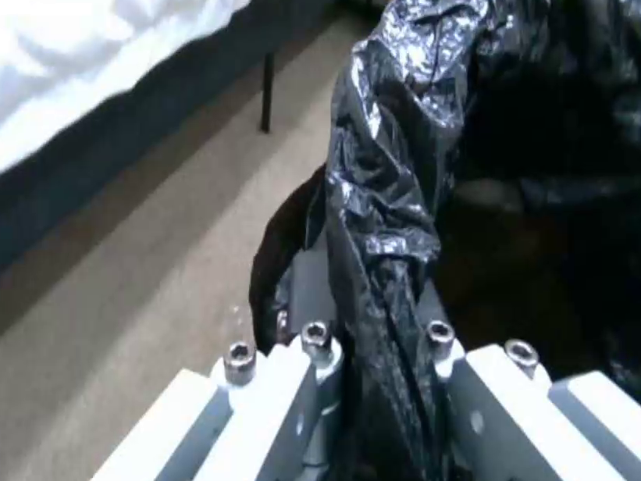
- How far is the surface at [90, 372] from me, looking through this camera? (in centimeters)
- I'd estimate 56.2 centimeters.
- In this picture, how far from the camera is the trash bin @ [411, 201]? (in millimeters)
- Roughly 112 millimeters.
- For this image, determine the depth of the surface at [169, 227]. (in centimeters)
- It's 76.6 centimeters away.
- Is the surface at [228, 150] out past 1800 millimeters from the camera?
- No.
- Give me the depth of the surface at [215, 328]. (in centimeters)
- Its depth is about 64.7 centimeters.
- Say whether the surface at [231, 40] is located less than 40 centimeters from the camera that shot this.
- No.
